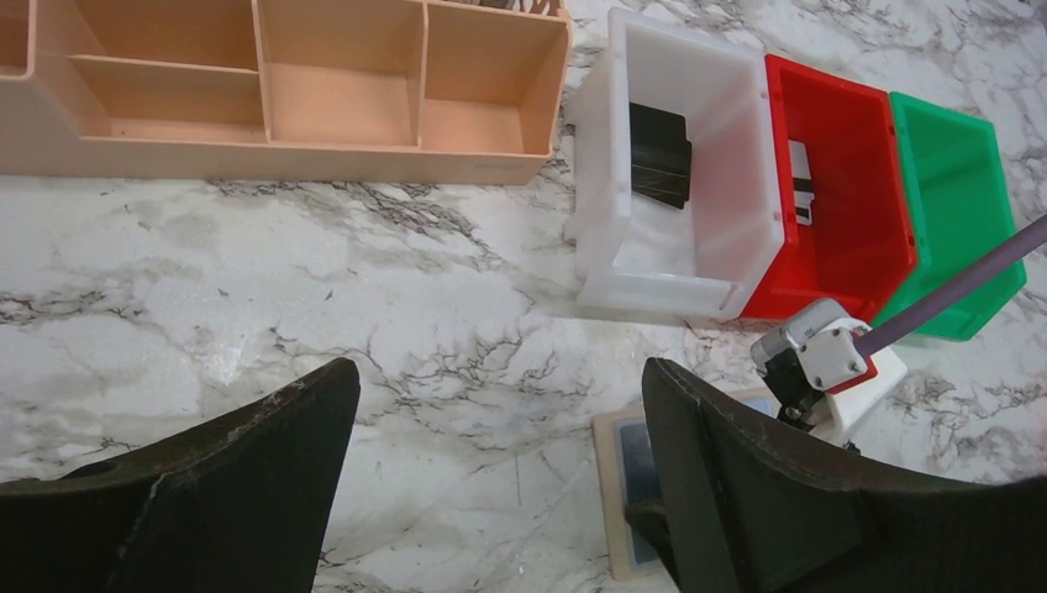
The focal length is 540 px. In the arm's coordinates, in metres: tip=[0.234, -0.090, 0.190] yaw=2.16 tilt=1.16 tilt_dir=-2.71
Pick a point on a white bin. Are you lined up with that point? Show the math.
White bin: pixel (671, 260)
Where the gripper would land, going straight down: (410, 411)
Gap right in the image ≈ 0.184 m
Gap up in the image ≈ 0.113 m
Image right, in the arm's axes = (cos(yaw), sin(yaw)) = (cos(2.16), sin(2.16)) = (-0.556, 0.831)
Image up, in the arm's axes = (-sin(yaw), cos(yaw)) = (-0.831, -0.556)
Move = gap right · image right + gap up · image up = 0.184 · (-0.556, 0.831) + 0.113 · (-0.831, -0.556) = (-0.196, 0.090) m
Target = tip + move = (0.234, -0.090) + (-0.196, 0.090) = (0.038, 0.000) m
Distance to move = √((-0.196)² + 0.090²) = 0.216 m
Lined up (within 0.02 m)? 0.216 ≥ 0.02, so no
